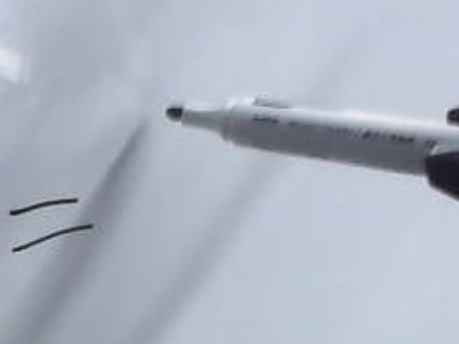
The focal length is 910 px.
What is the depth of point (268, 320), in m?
0.40
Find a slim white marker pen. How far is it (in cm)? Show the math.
Pixel: (375, 141)
Edges: (348, 161), (355, 111)
Apparent span = sqrt((355 - 348)**2 + (161 - 111)**2) = 50 px
Real span ~ 1.4 cm
Distance from the camera = focal length * real span / apparent span = 910 * 1.4 / 50 = 25.5 cm
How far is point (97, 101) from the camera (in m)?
0.29
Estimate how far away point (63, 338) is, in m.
0.33
